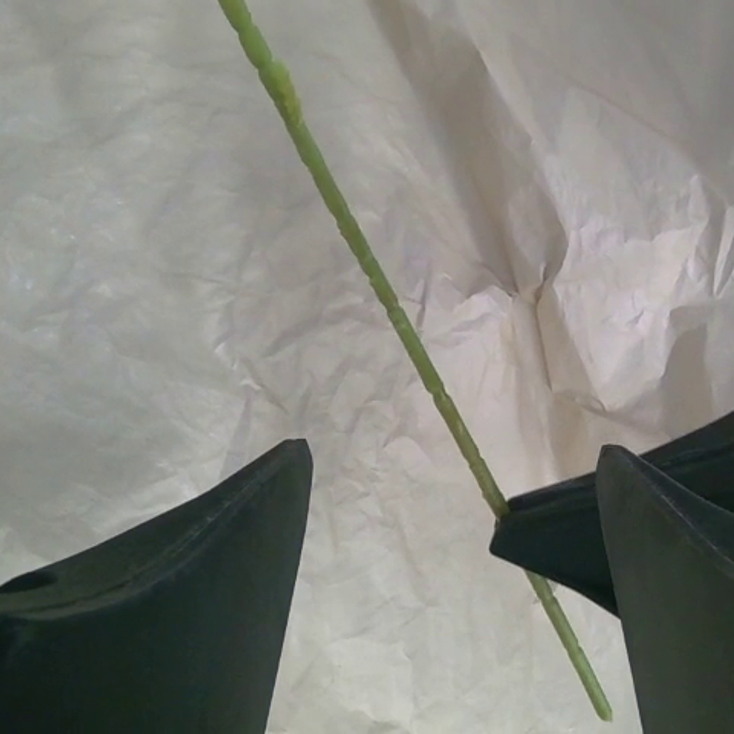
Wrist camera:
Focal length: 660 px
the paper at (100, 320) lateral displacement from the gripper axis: Left: 10.4 centimeters
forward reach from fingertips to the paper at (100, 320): 5.2 centimeters
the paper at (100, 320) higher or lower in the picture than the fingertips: Higher
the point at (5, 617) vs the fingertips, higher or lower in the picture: Lower
